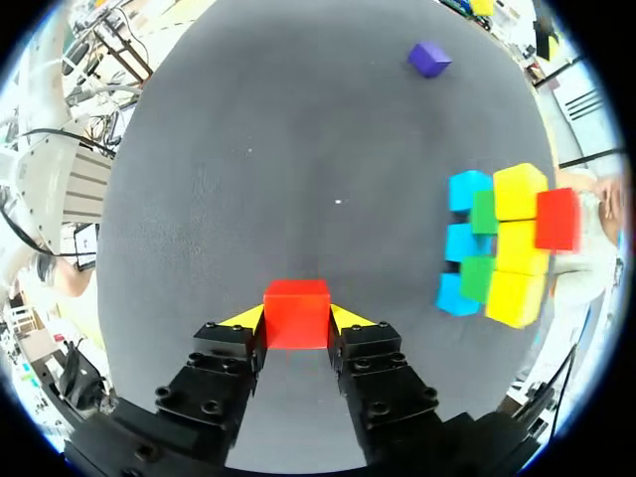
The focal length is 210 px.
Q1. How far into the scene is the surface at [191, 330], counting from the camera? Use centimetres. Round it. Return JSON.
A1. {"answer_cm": 14}

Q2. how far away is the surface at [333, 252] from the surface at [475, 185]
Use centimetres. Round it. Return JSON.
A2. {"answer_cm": 12}

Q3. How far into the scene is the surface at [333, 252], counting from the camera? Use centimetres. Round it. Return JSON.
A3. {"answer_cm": 14}

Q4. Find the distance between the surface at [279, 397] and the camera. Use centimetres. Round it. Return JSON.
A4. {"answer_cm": 14}

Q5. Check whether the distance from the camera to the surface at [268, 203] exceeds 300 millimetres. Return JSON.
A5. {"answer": false}

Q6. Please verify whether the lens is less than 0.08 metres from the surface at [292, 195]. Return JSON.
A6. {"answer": false}

